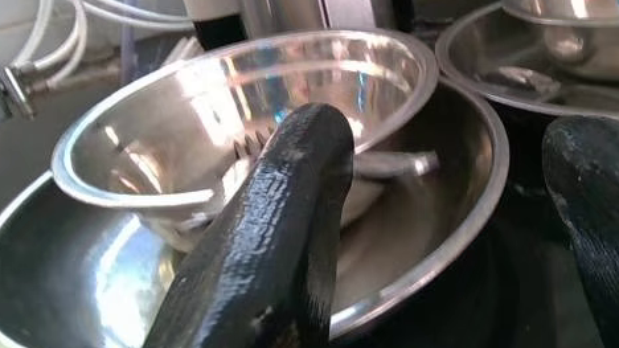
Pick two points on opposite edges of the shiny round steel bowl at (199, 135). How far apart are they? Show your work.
Real span ≈ 13.3 cm
Endpoints: (67, 191), (421, 43)
Apparent span = √((421 − 67)² + (191 − 43)²) = 384 px
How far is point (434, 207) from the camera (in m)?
0.193
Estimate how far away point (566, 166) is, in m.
0.086
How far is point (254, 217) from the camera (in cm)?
6.4
